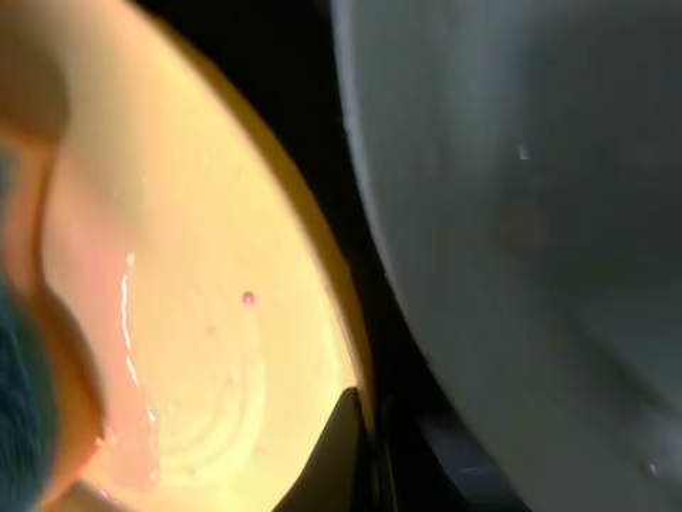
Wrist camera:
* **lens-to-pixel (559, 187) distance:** 7.3 centimeters
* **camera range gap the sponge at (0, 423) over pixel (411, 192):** 4.8 centimeters
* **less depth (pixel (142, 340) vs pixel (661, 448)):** Pixel (661, 448)
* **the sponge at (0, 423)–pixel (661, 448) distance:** 16.3 centimeters
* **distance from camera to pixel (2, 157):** 11.9 centimeters
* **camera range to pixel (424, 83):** 7.7 centimeters
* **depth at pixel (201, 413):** 12.2 centimeters
